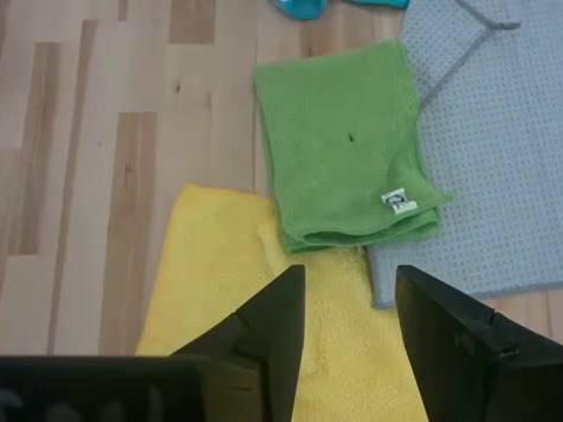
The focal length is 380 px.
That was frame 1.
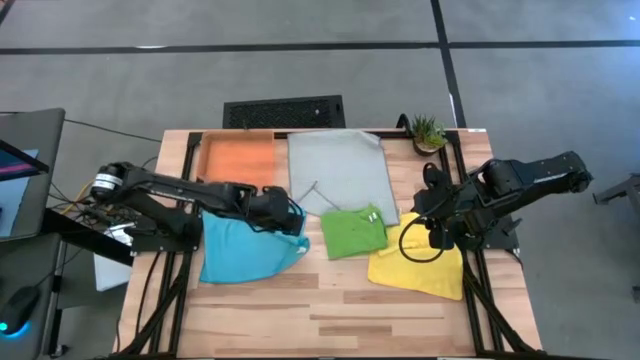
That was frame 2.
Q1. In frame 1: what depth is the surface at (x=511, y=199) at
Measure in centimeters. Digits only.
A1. 34.7

